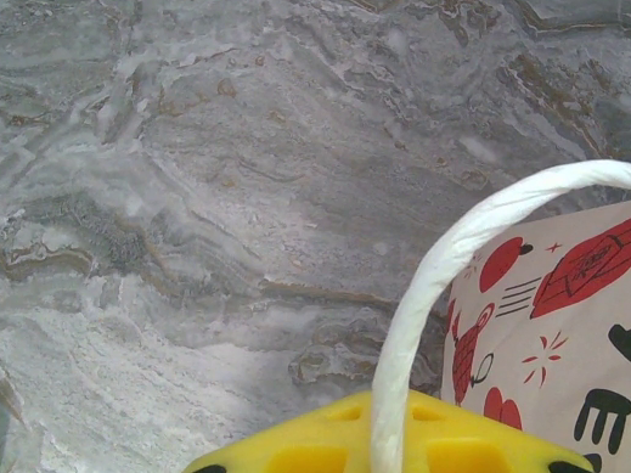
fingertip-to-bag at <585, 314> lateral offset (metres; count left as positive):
-0.059
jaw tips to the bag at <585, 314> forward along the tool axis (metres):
0.047
